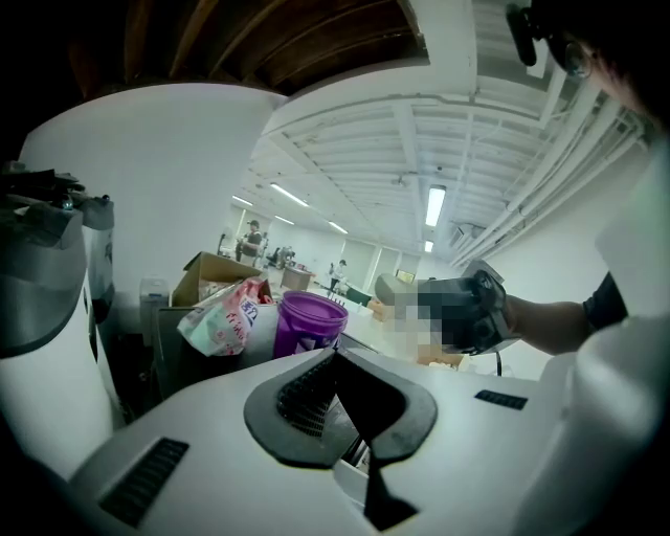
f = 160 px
> Please verify whether the lens is less than 8 m from point (252,172).
Yes
> distance from camera to the open purple detergent tub? (in m)
If something is missing from the image, reply "NOT_FOUND".
About 0.29 m
> Tell me the distance between the detergent bag near (225,315) and point (236,332). (in m)
If something is missing from the image, reply "NOT_FOUND".
About 0.04 m
